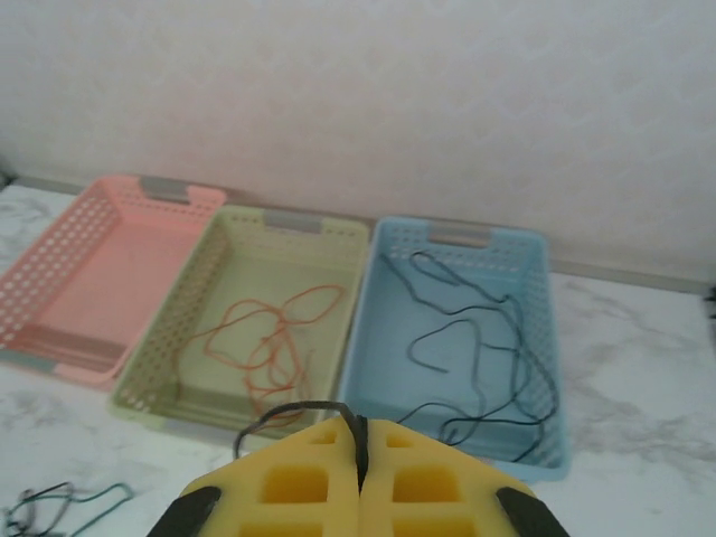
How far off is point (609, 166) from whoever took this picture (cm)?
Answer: 51.4 centimeters
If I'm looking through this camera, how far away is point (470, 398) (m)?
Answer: 0.498 meters
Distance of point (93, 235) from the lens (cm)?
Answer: 64.4 centimeters
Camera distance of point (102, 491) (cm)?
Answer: 44.8 centimeters
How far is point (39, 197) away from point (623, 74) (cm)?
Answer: 86.6 centimeters
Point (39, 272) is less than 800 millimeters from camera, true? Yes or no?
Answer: Yes
